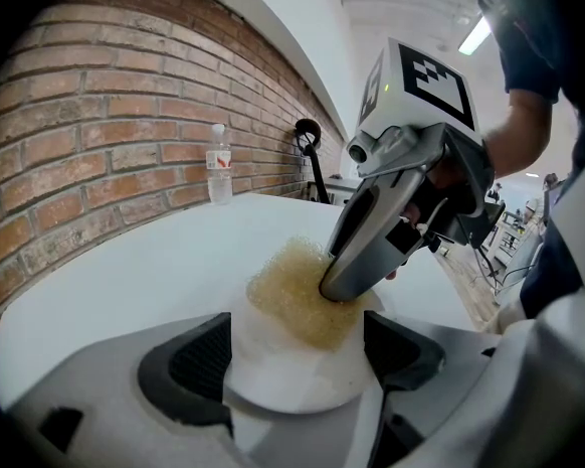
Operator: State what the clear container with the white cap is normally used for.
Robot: Holding drinking water
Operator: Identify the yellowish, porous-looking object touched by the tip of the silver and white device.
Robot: It looks like a sponge or scouring pad.
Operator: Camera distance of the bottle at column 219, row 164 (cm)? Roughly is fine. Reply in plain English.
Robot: The camera sees the bottle at column 219, row 164 at a depth of 38 centimetres.
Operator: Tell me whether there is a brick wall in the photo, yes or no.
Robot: Yes, there is.
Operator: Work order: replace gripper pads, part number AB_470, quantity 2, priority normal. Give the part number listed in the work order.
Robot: AB_470
